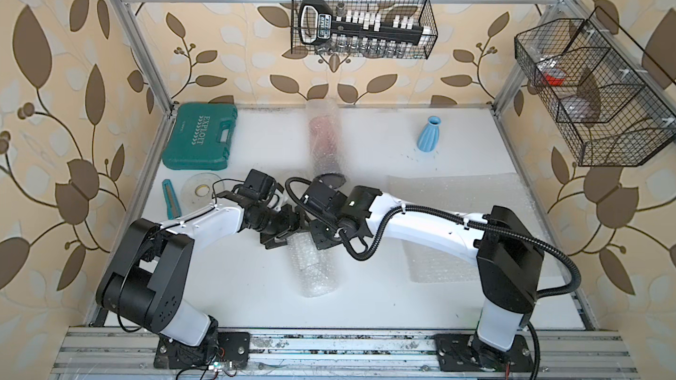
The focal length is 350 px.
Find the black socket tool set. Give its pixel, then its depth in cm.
(353, 31), 86.2 cm
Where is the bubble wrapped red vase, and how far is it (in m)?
(325, 120), 1.059 m
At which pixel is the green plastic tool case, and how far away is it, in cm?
(200, 136), 108.3 cm
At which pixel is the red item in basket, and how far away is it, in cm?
(548, 80), 82.9 cm
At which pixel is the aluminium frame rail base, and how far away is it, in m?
(291, 378), 0.726 m
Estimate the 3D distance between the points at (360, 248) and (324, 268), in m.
0.147
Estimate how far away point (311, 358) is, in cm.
75.2
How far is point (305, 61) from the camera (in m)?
1.115
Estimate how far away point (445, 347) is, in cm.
75.5
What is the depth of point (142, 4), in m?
0.980
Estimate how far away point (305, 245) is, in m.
0.825
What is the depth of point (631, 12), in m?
0.746
